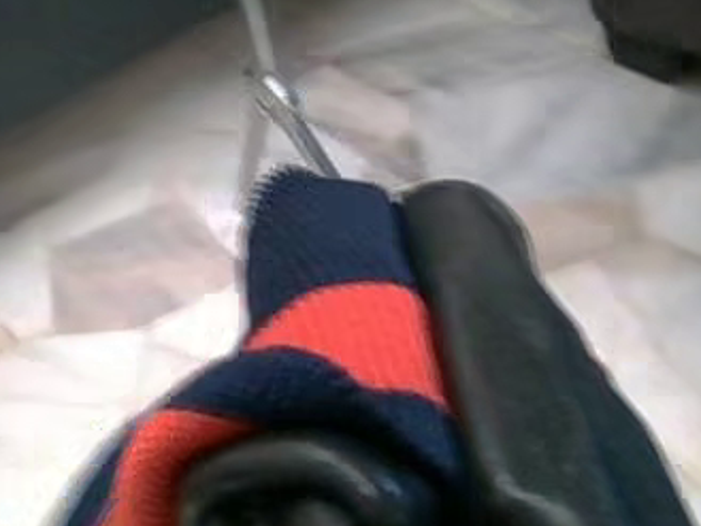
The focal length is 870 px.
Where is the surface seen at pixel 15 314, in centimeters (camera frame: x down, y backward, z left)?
(7.8, -127.1, 50.8)

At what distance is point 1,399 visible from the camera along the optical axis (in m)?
1.16

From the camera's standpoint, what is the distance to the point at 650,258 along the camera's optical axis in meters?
1.11

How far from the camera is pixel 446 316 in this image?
0.07 m

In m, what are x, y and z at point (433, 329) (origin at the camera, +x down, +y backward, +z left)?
(0.005, -0.069, -0.006)

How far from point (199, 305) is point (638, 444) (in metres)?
1.16

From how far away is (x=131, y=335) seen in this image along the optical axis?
3.910 ft

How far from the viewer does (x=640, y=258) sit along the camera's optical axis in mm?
1111

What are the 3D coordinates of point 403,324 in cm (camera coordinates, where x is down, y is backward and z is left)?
(0.5, -6.8, -0.4)

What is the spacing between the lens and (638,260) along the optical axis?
1.11 metres

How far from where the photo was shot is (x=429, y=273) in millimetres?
72

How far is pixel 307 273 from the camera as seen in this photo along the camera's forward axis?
0.231 feet

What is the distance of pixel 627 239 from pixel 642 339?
0.528ft

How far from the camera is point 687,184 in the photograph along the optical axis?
1181 millimetres
